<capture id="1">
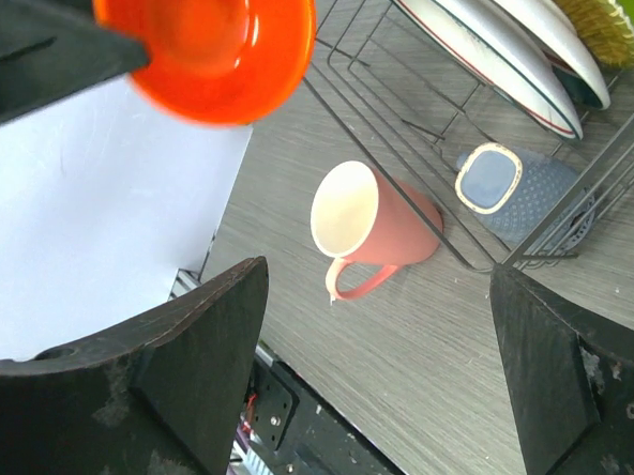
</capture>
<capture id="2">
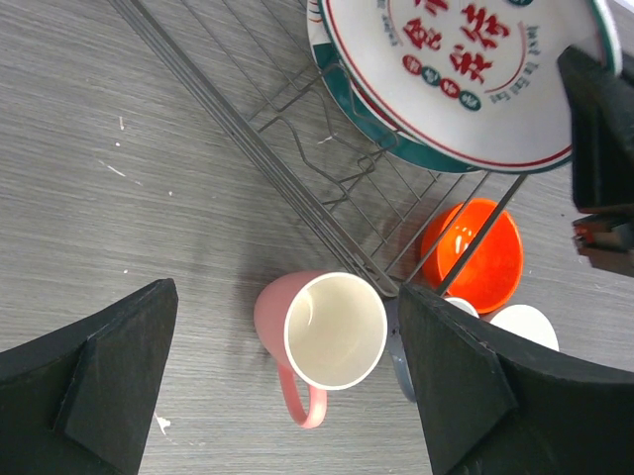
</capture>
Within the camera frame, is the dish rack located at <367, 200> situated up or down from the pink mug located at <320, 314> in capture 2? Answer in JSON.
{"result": "up"}
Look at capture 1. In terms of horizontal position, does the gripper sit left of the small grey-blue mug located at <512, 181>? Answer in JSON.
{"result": true}
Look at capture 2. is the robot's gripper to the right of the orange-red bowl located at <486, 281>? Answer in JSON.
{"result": false}
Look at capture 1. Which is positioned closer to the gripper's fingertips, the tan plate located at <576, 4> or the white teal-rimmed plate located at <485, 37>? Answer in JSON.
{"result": "white teal-rimmed plate"}
